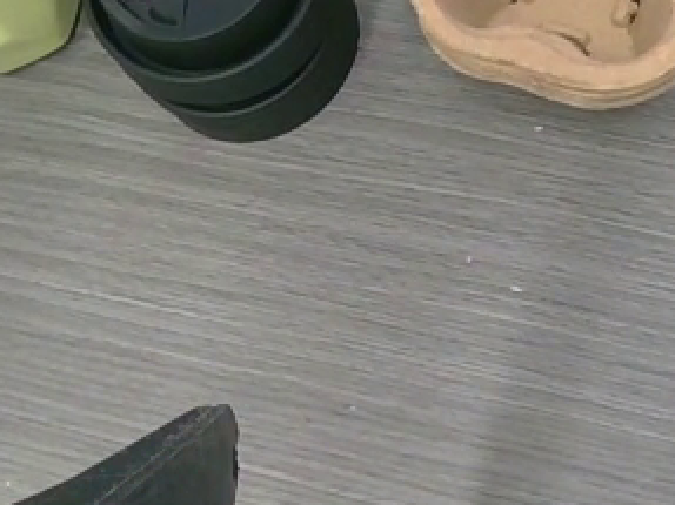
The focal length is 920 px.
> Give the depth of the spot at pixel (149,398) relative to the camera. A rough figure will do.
37 centimetres
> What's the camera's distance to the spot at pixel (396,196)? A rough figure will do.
36 centimetres
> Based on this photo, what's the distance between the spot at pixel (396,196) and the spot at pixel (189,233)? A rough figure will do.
9 centimetres
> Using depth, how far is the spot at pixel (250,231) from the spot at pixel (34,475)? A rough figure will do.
13 centimetres
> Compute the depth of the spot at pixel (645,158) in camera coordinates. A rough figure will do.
34 centimetres
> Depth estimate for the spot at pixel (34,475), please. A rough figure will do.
37 centimetres
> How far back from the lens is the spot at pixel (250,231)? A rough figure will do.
38 centimetres
